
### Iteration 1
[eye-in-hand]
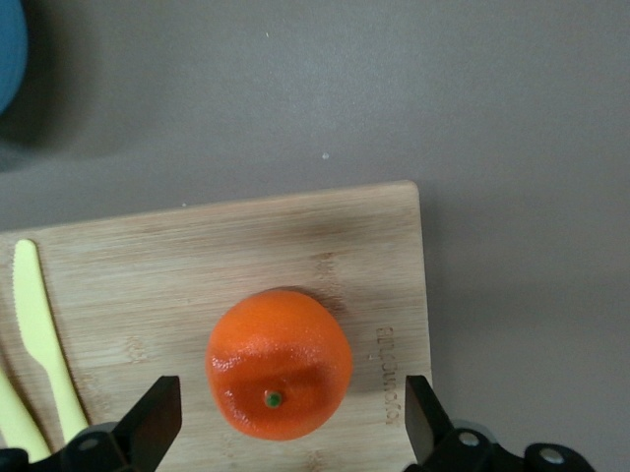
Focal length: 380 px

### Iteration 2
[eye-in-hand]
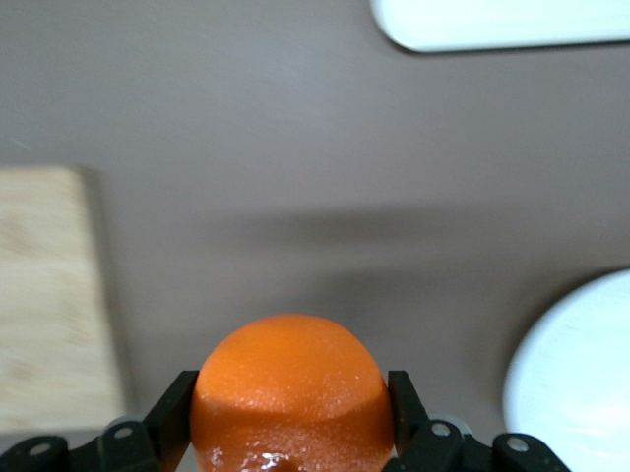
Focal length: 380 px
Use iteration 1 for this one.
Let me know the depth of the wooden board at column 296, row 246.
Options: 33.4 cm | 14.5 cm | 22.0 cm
22.0 cm
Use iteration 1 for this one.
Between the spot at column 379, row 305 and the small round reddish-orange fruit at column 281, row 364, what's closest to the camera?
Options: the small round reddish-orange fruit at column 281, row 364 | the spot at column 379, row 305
the small round reddish-orange fruit at column 281, row 364
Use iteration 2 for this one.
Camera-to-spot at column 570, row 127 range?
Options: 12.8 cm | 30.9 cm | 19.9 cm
30.9 cm
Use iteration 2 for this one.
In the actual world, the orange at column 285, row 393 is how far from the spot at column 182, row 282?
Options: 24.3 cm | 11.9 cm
24.3 cm
